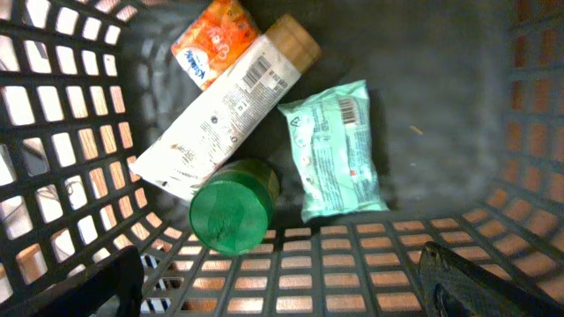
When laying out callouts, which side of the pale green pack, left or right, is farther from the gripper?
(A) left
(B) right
B
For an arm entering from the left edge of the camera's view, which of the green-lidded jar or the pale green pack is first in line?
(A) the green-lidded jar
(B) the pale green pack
A
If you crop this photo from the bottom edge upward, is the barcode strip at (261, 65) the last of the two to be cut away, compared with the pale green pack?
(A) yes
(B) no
A
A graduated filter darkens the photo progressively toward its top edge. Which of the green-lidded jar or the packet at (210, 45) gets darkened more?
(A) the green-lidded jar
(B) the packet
B
